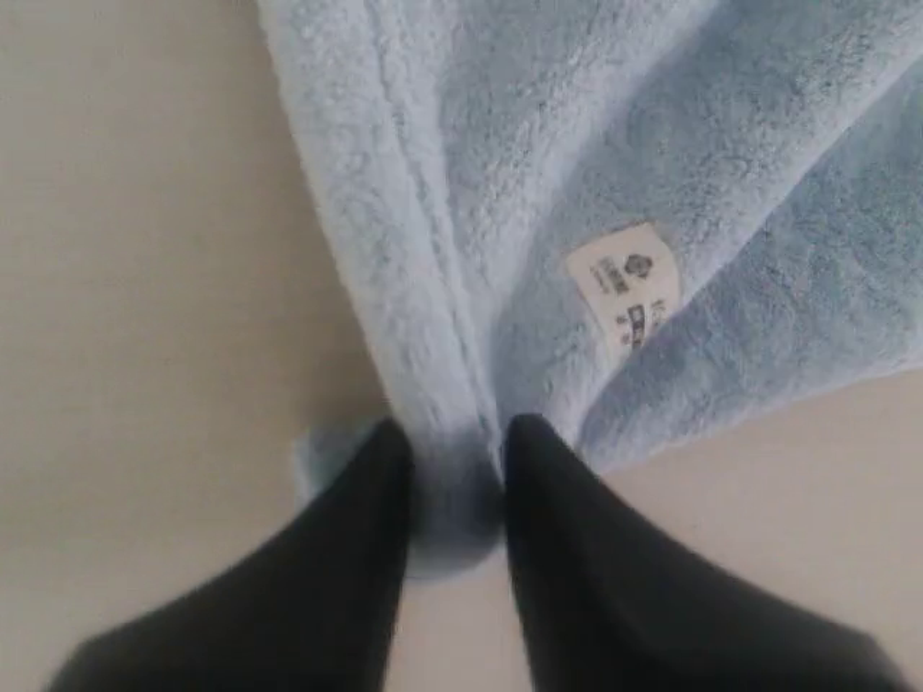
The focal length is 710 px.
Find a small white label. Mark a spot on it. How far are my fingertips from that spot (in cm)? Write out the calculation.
Where the fingertips would meet: pixel (468, 503), depth ≈ 12.0 cm
Small white label: pixel (626, 274), depth ≈ 15.9 cm
Ahead = object depth − fingertip depth = 15.9 − 12.0 = 3.9 cm
Right of the fingertips ≈ 3.6 cm
Down from the fingertips ≈ -4.1 cm
Distance = √(ahead² + right² + down²) = √(3.9² + 3.6² + (-4.1)²) = 6.7 cm
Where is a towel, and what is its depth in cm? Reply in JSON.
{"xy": [623, 219], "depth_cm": 16.1}
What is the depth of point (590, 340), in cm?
15.5
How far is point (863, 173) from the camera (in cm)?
18.4
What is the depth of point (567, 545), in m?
0.084
